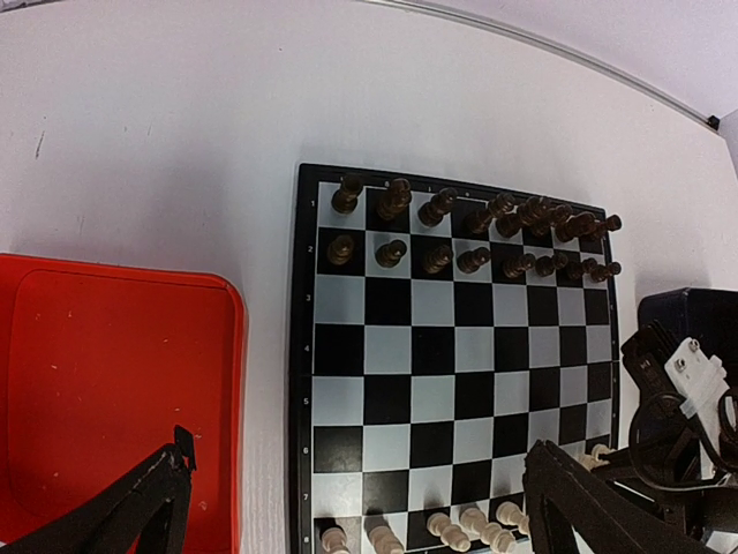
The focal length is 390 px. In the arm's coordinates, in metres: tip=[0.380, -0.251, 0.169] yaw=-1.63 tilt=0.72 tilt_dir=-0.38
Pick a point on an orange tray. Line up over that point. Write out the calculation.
Orange tray: at (119, 354)
Going straight down, the gripper lands at: (295, 408)
Offset right in the picture: about -0.119 m
Offset up in the picture: about 0.027 m
Picture right, in the arm's axes = (cos(yaw), sin(yaw)) = (cos(-1.63), sin(-1.63)) = (-0.059, -0.998)
Picture up, in the arm's axes = (-sin(yaw), cos(yaw)) = (0.998, -0.059)
Move = offset right * picture right + offset up * picture up = -0.119 * (-0.059, -0.998) + 0.027 * (0.998, -0.059) = (0.034, 0.117) m
New position = tip + move = (0.380, -0.251) + (0.034, 0.117) = (0.414, -0.134) m
Length of the move = sqrt(0.034^2 + 0.117^2) = 0.122 m
Lined up before moving (within 0.02 m)? 0.122 >= 0.02, so no
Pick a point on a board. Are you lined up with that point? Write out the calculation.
Board: at (429, 380)
Going straight down, the gripper lands at: (295, 408)
Offset right in the picture: about 0.087 m
Offset up in the picture: about 0.017 m
Picture right, in the arm's axes = (cos(yaw), sin(yaw)) = (cos(-1.63), sin(-1.63)) = (-0.059, -0.998)
Picture up, in the arm's axes = (-sin(yaw), cos(yaw)) = (0.998, -0.059)
Move = offset right * picture right + offset up * picture up = 0.087 * (-0.059, -0.998) + 0.017 * (0.998, -0.059) = (0.012, -0.088) m
New position = tip + move = (0.380, -0.251) + (0.012, -0.088) = (0.392, -0.339) m
Length of the move = sqrt(0.012^2 + (-0.088)^2) = 0.089 m
Lined up (within 0.02 m)? 0.089 >= 0.02, so no
